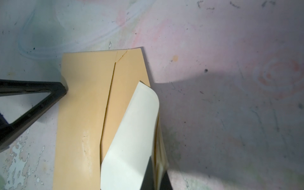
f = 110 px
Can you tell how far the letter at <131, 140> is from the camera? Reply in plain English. The estimated depth of the letter at <131, 140> from the camera is 11.9 cm.
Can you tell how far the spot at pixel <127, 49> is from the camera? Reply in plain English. The estimated depth of the spot at pixel <127, 49> from the camera is 12.9 cm.
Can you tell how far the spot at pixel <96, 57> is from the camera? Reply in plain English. The estimated depth of the spot at pixel <96, 57> from the camera is 14.1 cm.
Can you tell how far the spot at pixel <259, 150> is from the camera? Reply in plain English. The estimated depth of the spot at pixel <259, 150> from the camera is 9.2 cm.
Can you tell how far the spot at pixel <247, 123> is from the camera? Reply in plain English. The estimated depth of the spot at pixel <247, 123> from the camera is 9.5 cm.
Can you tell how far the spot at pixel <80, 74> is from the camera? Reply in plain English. The estimated depth of the spot at pixel <80, 74> from the camera is 14.9 cm.
